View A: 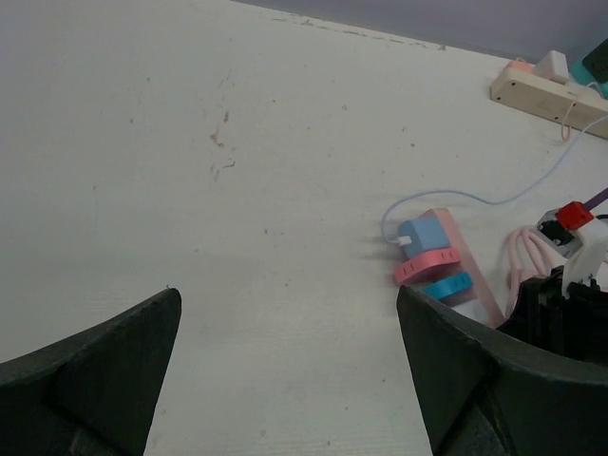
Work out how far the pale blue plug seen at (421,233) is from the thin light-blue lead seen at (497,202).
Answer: 19 centimetres.
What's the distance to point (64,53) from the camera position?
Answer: 43 centimetres.
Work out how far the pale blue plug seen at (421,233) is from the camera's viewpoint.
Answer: 41 centimetres.
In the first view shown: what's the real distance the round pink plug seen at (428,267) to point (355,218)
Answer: 11 centimetres.
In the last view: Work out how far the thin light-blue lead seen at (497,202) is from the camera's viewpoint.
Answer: 52 centimetres.
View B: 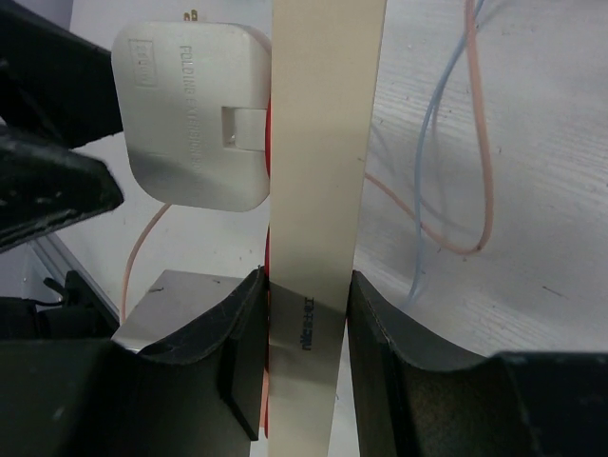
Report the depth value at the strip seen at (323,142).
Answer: 10 centimetres.
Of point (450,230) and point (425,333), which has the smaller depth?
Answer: Point (425,333).
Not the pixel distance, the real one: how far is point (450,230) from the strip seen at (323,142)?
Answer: 15 centimetres.
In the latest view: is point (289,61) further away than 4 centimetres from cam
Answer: Yes.
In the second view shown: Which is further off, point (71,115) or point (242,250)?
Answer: Point (242,250).
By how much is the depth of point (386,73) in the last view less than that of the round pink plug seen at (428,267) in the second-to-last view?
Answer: 13 centimetres.
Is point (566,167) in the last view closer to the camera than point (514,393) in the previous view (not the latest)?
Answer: No.
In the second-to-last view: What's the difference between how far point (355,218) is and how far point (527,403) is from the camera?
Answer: 39 centimetres.
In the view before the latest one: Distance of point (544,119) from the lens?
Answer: 61 centimetres.
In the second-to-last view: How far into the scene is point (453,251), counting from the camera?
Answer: 40 centimetres.
